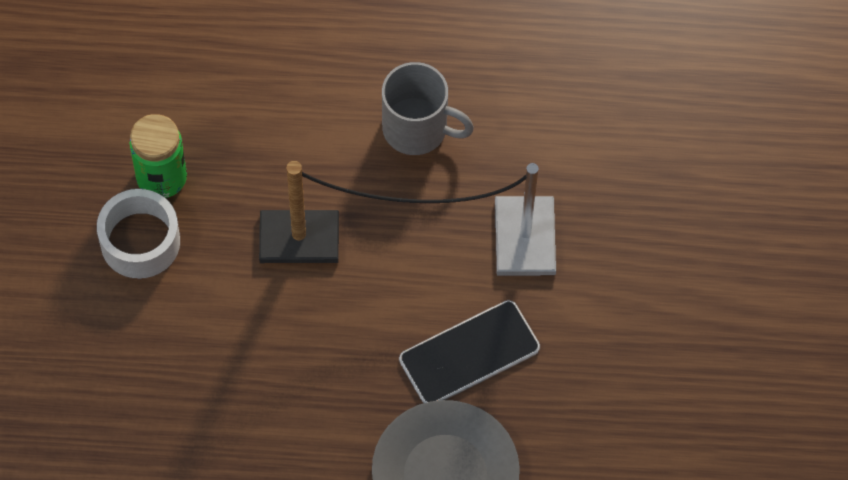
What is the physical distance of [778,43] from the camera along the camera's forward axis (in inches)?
133.88

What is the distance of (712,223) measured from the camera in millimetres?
3298

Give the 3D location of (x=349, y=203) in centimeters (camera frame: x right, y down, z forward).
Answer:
(-9.0, -4.4, 330.4)

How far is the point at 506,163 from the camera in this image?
10.919 ft

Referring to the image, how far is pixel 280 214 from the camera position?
10.761 ft

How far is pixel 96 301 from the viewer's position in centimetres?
324.7

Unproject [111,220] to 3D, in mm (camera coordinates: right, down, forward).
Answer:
(-372, -23, 3267)

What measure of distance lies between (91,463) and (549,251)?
59.4 centimetres

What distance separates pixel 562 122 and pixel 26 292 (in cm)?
67.9

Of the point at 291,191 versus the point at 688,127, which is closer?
the point at 291,191

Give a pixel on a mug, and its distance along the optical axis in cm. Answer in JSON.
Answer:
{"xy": [418, 109], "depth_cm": 335.3}

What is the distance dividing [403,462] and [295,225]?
30.9 cm

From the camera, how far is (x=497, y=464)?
3157 millimetres

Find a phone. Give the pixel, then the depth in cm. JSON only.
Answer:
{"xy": [469, 352], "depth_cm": 321.6}

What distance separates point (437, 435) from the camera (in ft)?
10.426

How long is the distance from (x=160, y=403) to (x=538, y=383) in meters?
0.441

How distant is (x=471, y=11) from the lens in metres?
3.415

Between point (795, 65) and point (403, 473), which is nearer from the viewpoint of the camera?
point (403, 473)
